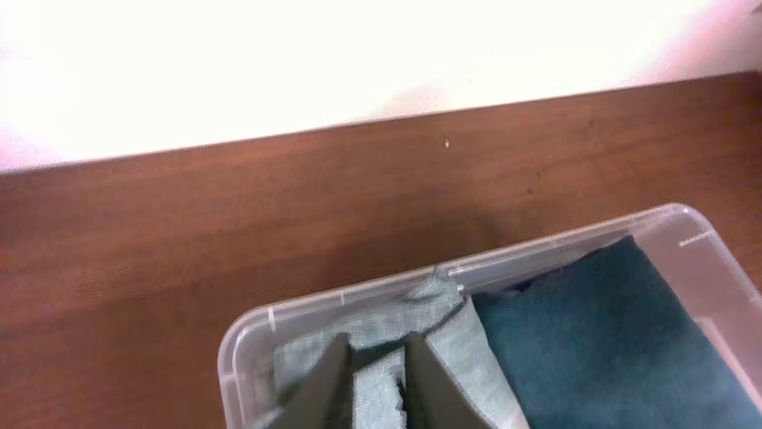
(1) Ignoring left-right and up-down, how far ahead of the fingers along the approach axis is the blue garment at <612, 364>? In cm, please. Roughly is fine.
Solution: ~12 cm.
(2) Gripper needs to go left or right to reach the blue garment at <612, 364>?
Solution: Right.
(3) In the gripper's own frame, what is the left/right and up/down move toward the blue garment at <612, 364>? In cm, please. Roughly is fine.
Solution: Right by 16 cm / down by 13 cm.
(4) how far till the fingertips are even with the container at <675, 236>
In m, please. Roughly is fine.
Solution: ~0.22 m.
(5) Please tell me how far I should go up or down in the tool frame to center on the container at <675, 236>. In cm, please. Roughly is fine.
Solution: Down by 9 cm.
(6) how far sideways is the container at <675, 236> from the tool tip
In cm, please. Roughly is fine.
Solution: Right by 26 cm.
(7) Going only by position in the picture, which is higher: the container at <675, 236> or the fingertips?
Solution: The container at <675, 236>.
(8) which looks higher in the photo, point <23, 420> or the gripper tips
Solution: The gripper tips.
